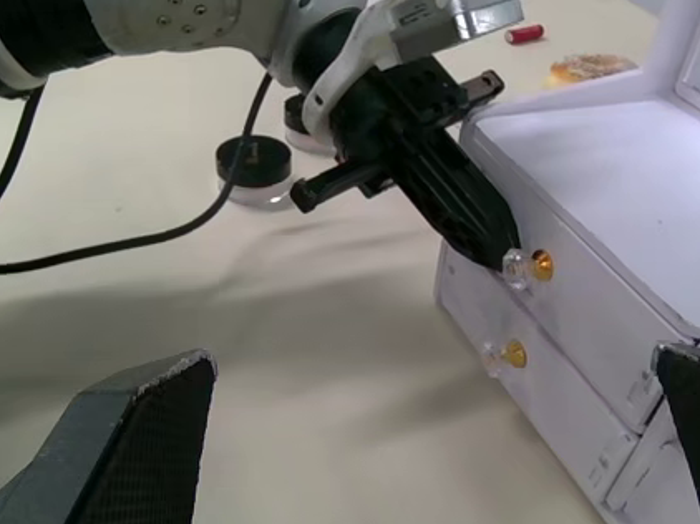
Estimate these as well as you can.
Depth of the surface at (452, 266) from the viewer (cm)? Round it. Approximately 35 cm.
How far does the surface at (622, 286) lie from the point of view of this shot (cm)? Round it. It's roughly 23 cm from the lens.
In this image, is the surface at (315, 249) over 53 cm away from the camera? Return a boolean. false
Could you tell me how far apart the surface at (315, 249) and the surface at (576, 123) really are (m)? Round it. 0.18 m or so.
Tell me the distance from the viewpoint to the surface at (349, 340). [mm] Looks like 359 mm.
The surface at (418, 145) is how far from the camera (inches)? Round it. It's roughly 11 in from the lens.
